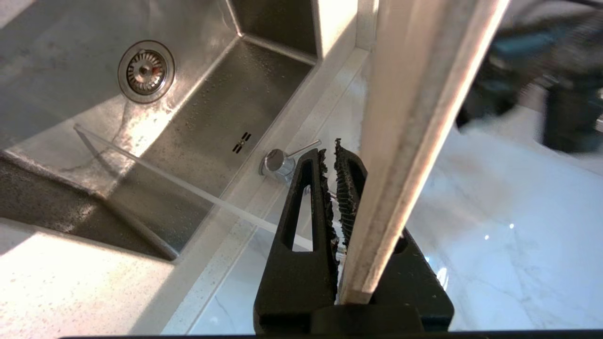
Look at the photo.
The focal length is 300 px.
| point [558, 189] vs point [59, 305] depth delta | 264 mm. |
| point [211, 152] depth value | 607 mm. |
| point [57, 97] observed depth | 444 mm. |
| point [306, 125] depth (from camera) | 700 mm. |
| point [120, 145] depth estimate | 570 mm. |
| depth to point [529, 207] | 593 mm. |
